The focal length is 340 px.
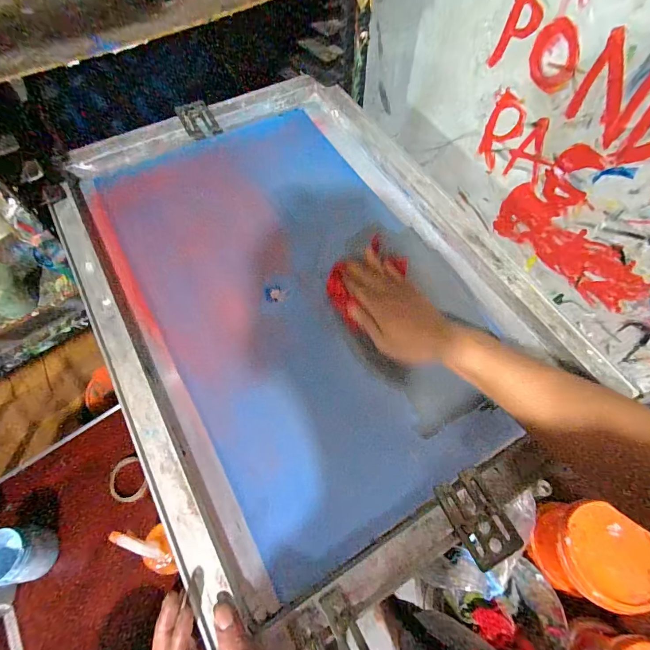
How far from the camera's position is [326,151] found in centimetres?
59.7

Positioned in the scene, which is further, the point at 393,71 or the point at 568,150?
the point at 393,71

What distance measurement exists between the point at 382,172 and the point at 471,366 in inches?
14.42

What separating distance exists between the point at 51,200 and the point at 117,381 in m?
0.287

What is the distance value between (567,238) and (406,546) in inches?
28.69

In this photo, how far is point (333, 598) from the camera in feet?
0.986

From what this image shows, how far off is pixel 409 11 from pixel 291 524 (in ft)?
3.397

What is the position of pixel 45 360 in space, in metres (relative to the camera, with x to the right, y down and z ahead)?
(-1.149, 0.148, 1.373)

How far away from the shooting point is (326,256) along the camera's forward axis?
1.601 ft

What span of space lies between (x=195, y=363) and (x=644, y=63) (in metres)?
0.777

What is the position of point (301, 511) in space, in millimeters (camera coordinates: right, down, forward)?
(-25, 196, 354)

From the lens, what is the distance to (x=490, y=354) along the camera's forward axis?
1.171ft

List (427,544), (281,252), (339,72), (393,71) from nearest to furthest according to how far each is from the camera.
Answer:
(427,544) < (281,252) < (339,72) < (393,71)

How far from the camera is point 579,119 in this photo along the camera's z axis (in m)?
0.636

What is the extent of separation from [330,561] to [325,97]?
70.6 centimetres

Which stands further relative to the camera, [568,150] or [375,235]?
[568,150]

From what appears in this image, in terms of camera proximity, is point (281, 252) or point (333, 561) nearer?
point (333, 561)

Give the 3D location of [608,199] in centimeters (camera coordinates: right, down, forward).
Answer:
(52.2, -23.1, 65.9)

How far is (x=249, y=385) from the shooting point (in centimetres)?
41.7

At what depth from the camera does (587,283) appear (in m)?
0.762

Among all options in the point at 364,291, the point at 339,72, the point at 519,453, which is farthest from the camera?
the point at 339,72

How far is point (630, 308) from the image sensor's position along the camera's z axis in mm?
716

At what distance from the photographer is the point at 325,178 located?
56.5cm
